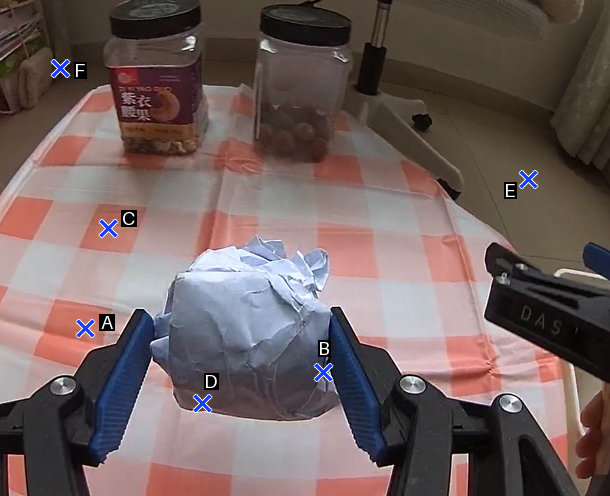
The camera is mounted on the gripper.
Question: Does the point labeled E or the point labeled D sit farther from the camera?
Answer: The point labeled E

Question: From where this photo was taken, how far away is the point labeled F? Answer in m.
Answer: About 0.976 m

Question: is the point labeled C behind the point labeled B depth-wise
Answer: Yes

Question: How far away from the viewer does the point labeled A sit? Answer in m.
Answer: About 0.233 m

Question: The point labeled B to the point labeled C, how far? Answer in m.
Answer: About 0.268 m

